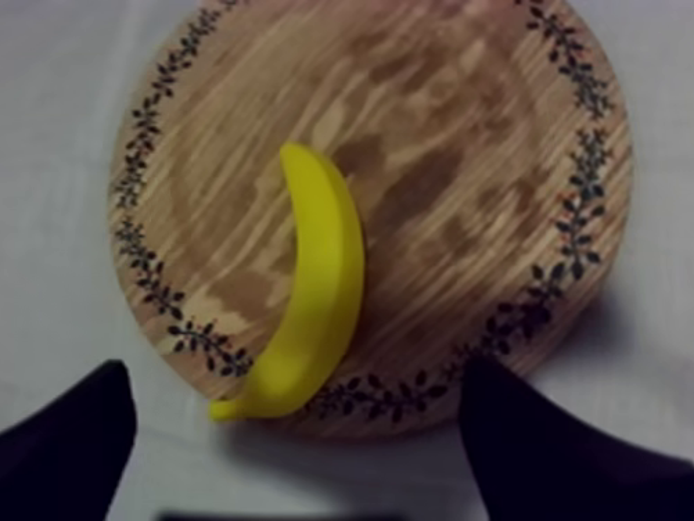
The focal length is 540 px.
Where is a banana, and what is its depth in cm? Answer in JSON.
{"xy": [297, 362], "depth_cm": 23.6}
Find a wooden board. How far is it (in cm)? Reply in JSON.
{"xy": [452, 94], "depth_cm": 27.6}
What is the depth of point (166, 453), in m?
0.285
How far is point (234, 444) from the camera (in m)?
0.273
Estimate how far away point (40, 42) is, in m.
0.415
